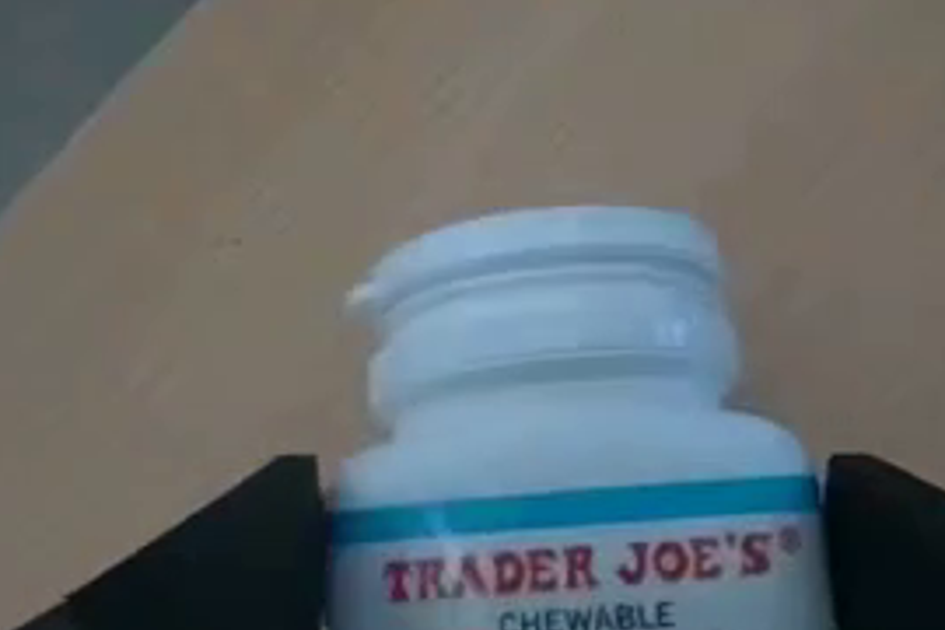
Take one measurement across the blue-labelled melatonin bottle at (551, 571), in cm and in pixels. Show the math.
Physical size ≈ 4.2 cm
Edges: (329, 575), (823, 568)
Apparent size = sqrt((823 - 329)^2 + (575 - 568)^2) = 494 px
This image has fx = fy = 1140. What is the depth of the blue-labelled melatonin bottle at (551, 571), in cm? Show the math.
Distance from the camera = focal length * physical size / apparent size = 1140 * 4.2 / 494 = 9.7 cm
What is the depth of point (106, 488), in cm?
14.7
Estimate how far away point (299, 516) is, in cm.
9.4
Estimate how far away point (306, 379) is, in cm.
14.7
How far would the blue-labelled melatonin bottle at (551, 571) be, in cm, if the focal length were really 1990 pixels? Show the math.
Distance from the camera = focal length * physical size / apparent size = 1990 * 4.2 / 494 = 16.9 cm
